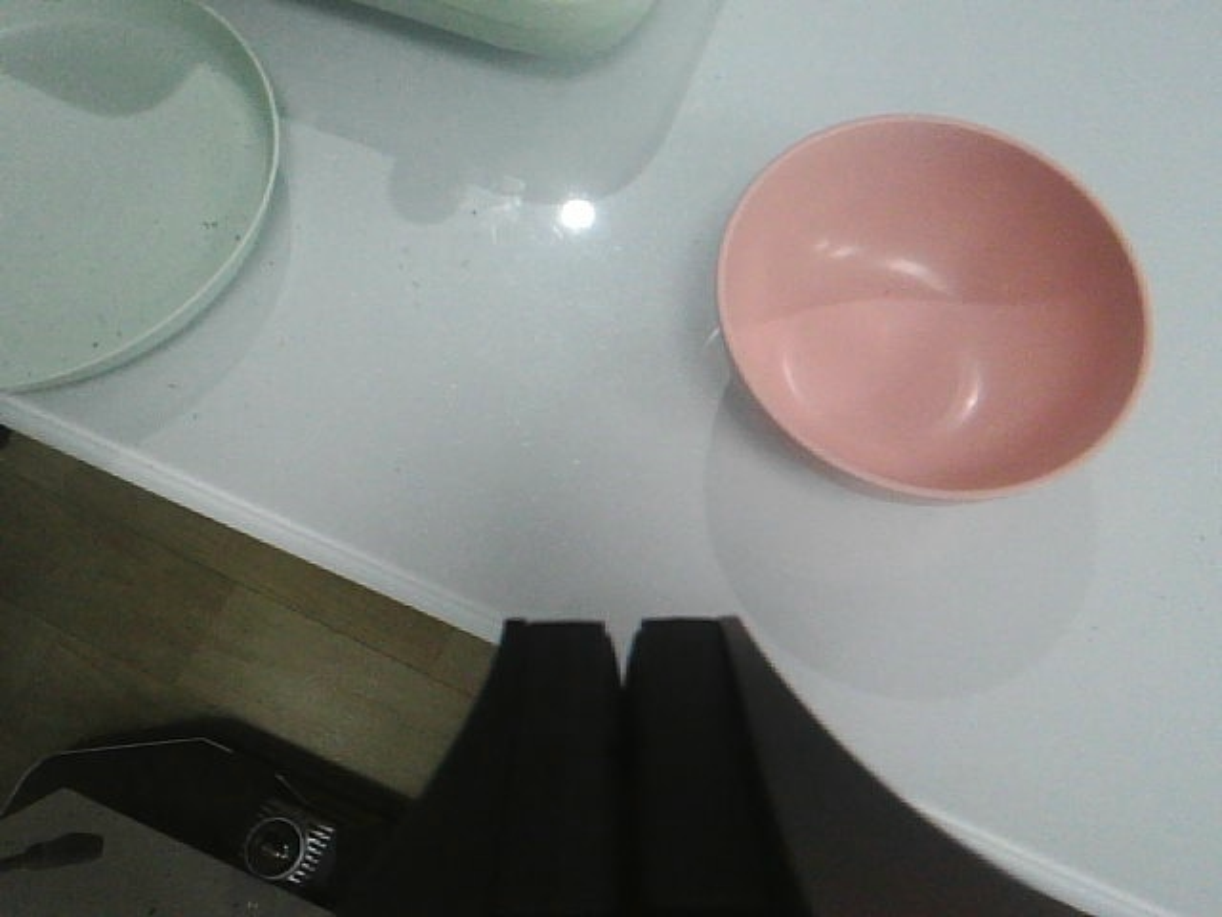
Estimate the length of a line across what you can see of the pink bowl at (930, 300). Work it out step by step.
Actual size ≈ 13.1 cm
Edge pixels: (740, 202), (1123, 412)
Size in pixels = √((1123 - 740)² + (412 - 202)²) = 437 px
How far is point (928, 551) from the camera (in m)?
0.327
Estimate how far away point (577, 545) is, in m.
0.324
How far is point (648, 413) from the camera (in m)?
0.343
